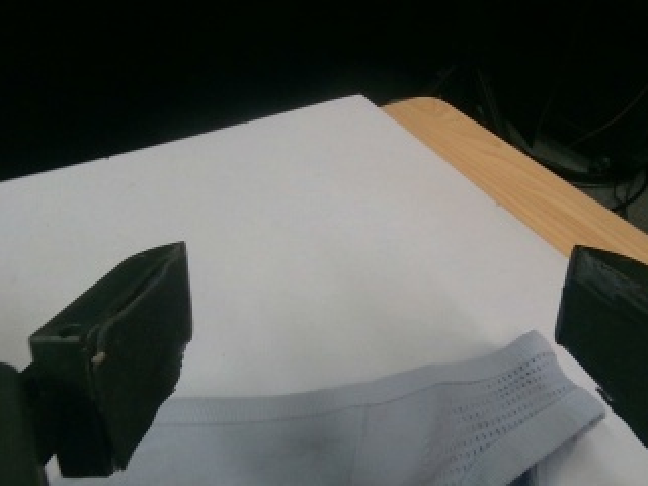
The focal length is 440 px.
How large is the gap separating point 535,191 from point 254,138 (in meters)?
0.249

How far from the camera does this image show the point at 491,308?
0.851 feet

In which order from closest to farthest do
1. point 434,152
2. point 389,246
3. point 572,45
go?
point 389,246
point 434,152
point 572,45

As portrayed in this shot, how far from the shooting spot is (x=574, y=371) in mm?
229

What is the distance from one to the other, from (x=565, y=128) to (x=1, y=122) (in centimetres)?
141.4

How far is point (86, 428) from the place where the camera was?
63 millimetres

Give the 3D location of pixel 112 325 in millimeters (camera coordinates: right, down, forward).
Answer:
(-31, 12, 65)

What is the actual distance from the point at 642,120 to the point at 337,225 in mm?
1293

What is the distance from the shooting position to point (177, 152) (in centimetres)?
38.1

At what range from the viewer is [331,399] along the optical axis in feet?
0.572

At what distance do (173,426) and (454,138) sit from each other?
364 millimetres

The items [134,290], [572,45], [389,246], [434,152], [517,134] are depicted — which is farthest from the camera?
[517,134]

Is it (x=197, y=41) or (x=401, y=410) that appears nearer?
(x=401, y=410)

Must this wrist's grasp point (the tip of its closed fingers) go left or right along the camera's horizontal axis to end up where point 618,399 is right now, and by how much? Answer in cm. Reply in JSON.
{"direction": "right", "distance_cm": 4.1}

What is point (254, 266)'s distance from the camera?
28.5 centimetres

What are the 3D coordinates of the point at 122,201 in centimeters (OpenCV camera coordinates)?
(-15.2, -3.1, 33.3)

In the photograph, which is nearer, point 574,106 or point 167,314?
point 167,314

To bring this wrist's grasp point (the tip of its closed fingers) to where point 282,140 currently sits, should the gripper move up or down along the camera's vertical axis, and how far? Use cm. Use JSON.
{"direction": "up", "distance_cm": 9.8}

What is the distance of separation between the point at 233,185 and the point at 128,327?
288 millimetres

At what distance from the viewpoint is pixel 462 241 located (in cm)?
30.1

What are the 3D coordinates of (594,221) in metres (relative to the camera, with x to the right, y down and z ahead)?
(0.214, -0.017, 0.344)

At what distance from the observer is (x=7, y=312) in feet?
0.846

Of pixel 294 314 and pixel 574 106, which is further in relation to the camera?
pixel 574 106

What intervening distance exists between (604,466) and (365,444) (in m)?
0.119

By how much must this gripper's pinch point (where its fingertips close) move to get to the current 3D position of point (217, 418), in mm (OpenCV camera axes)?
(-52, 62, 59)

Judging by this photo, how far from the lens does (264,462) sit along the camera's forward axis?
0.523 ft

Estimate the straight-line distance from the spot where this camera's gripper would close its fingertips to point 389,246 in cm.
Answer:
18.9
